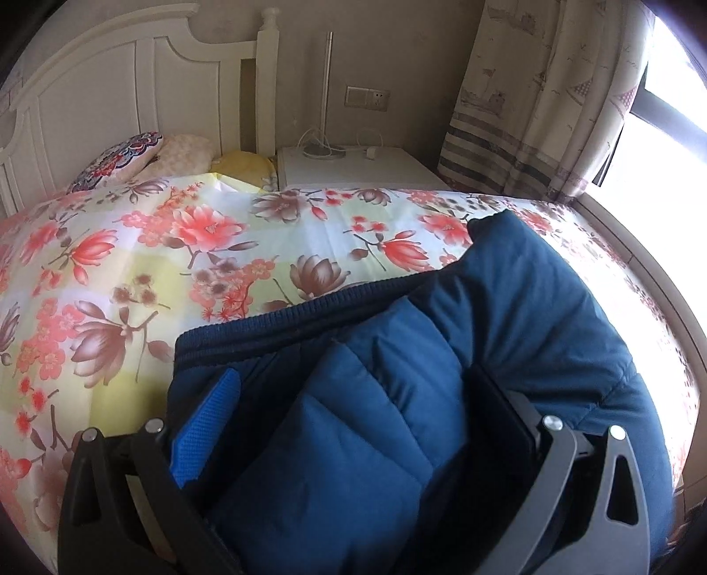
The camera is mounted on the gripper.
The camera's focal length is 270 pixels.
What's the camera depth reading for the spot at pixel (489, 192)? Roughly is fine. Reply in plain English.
The camera sees the spot at pixel (489, 192) at a depth of 81cm.
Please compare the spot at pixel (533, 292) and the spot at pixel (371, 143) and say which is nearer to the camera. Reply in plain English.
Of the spot at pixel (533, 292) and the spot at pixel (371, 143), the lower depth value goes to the spot at pixel (533, 292).
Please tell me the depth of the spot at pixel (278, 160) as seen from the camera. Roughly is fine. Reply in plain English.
The depth of the spot at pixel (278, 160) is 83cm.
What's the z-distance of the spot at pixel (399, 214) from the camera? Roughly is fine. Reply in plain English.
Measured from the camera, the spot at pixel (399, 214) is 33cm away.
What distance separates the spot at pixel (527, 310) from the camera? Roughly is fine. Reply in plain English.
The depth of the spot at pixel (527, 310) is 11cm.
